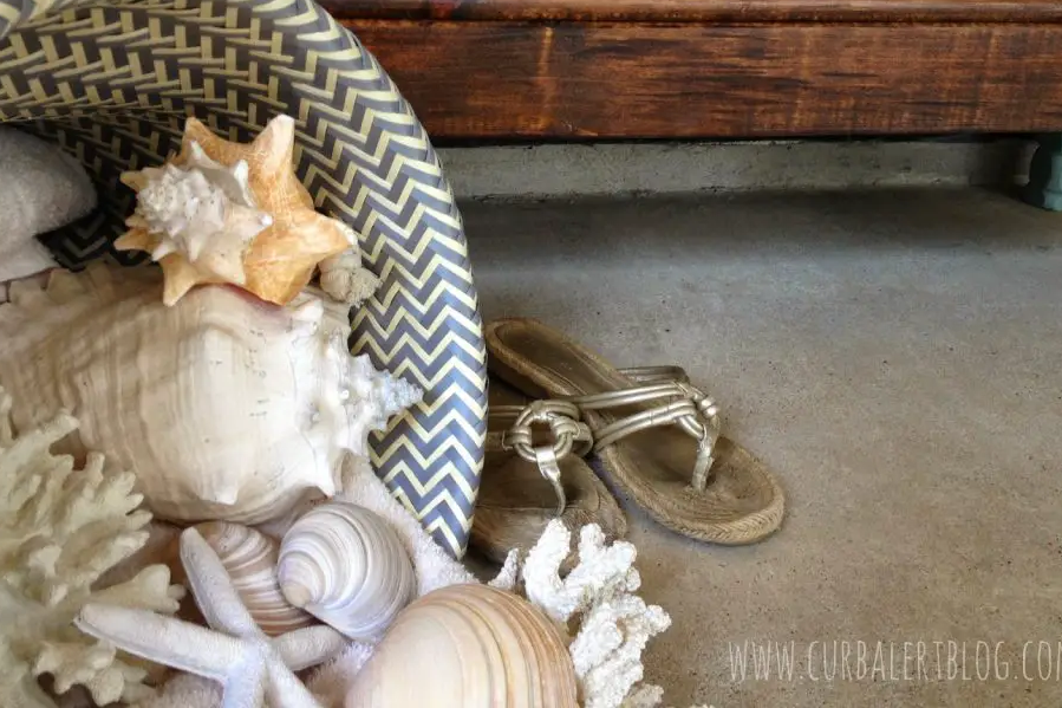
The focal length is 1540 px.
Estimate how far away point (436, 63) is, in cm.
86.6
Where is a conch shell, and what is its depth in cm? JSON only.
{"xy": [190, 387], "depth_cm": 68.0}
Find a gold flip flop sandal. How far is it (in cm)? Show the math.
Location: (646, 435)
Endpoints: (489, 323), (776, 528)
Span in pixels = √((776 − 489)² + (528 − 323)²) = 353 px
Real span ≈ 19.4 cm
Depth = focal length × real span ÷ span in pixels = 1540 × 19.4 ÷ 353 = 84.6 cm
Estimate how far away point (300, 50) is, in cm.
66.4
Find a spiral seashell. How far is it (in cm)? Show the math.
Location: (346, 569)
Endpoints: (294, 524), (397, 612)
Span in pixels = √((397 − 294)² + (612 − 524)²) = 135 px
Real span ≈ 5.9 cm
Depth = focal length × real span ÷ span in pixels = 1540 × 5.9 ÷ 135 = 67.3 cm
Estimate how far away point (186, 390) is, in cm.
67.9
